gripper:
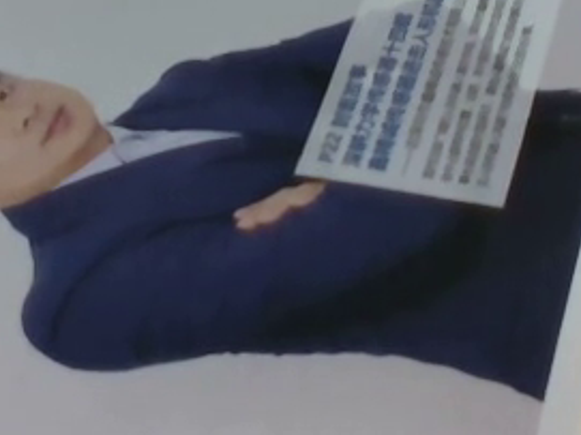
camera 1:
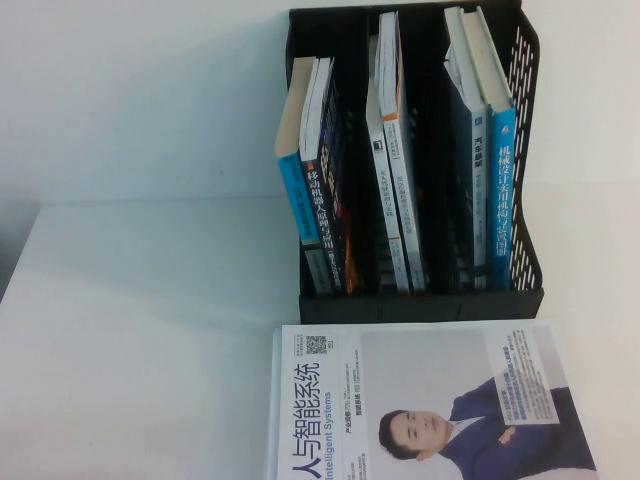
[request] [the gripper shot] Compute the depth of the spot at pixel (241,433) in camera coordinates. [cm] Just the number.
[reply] 27.2
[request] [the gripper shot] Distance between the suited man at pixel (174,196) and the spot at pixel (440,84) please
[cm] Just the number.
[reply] 7.1
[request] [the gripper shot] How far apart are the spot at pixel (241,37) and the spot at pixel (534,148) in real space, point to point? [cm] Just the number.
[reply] 8.6
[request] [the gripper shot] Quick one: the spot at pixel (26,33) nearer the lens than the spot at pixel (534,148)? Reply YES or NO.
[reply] NO
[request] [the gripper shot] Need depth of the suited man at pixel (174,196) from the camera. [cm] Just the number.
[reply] 31.5
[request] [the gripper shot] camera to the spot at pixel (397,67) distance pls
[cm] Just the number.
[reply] 32.7
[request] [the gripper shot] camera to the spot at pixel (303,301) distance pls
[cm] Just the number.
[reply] 29.1
